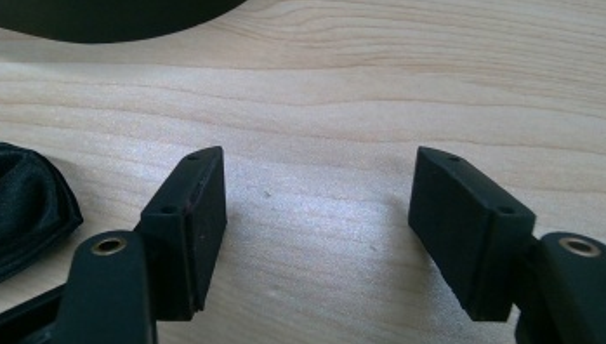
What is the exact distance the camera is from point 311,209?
113 mm

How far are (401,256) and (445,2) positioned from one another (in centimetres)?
11.1

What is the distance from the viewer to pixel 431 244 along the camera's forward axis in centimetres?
8.7

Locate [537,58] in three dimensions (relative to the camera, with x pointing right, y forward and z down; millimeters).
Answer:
(88, 144, -43)

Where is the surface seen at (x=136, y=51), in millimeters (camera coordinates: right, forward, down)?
(-63, 139, -46)

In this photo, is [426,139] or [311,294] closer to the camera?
[311,294]

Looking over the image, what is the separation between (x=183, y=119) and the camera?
126 mm

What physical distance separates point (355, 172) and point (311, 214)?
20mm

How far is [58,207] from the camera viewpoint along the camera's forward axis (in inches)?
3.68

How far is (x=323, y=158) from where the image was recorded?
0.396 feet

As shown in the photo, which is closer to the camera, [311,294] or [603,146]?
[311,294]

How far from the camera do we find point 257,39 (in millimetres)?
143

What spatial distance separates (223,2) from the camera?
0.14 m

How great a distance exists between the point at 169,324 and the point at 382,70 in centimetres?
10.8

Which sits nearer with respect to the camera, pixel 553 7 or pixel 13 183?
pixel 13 183

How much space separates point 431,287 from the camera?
0.341ft

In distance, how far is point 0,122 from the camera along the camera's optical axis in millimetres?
122

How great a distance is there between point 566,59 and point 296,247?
125 millimetres

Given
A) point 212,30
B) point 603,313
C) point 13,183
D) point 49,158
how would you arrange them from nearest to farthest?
point 603,313, point 13,183, point 49,158, point 212,30

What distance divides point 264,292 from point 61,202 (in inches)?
2.29

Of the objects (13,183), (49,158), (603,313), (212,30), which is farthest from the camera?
(212,30)

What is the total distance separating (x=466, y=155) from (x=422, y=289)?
46 mm

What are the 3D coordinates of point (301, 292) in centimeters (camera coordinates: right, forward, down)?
(-0.1, 10.2, 3.2)
